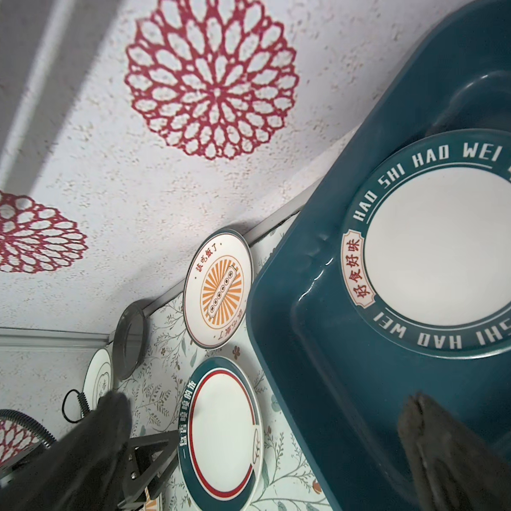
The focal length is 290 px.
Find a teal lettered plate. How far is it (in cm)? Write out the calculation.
Location: (469, 233)
Opposite edges: (467, 130), (467, 357)
Size in pixels = 357 - 130 = 227 px
Physical size ≈ 17.5 cm
Distance = focal length × physical size / size in pixels = 290 × 17.5 / 227 = 22.4 cm
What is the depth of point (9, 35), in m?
0.225
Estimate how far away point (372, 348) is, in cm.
28.3
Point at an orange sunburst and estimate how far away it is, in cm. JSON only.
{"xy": [222, 286], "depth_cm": 46.9}
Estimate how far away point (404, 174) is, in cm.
28.0
